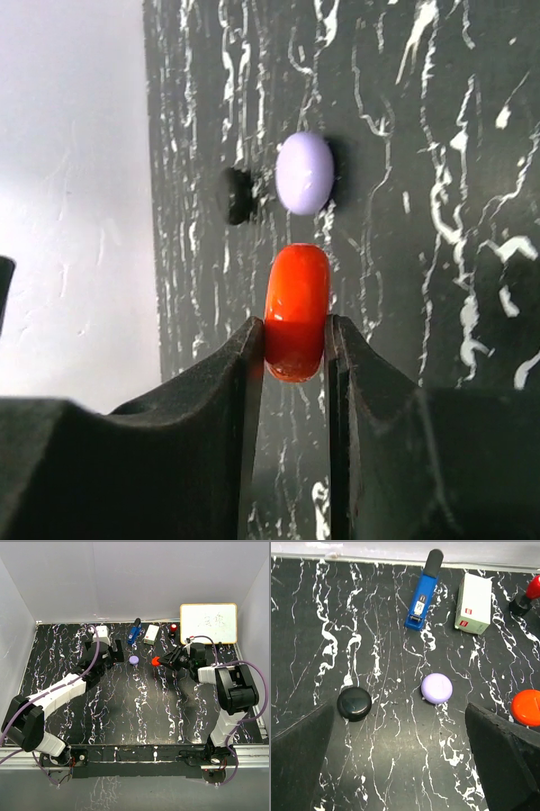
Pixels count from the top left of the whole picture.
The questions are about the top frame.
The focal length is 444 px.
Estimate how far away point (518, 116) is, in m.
0.16
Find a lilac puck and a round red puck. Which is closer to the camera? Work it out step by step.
Lilac puck: at (304, 172), depth ≈ 25.1 cm
Round red puck: at (299, 304), depth ≈ 13.7 cm
Comparison: 13.7 < 25.1
Closer: round red puck
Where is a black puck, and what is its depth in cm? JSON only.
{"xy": [238, 194], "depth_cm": 36.1}
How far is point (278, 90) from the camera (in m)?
0.32
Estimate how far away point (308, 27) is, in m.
0.27
